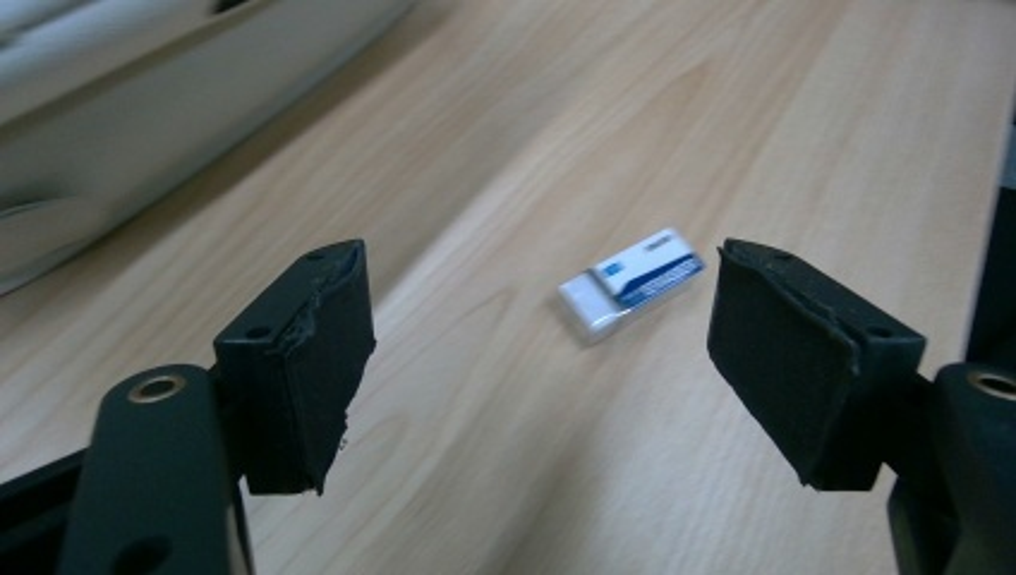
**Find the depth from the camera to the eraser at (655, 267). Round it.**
Depth: 15 cm.

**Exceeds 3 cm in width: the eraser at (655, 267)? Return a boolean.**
false

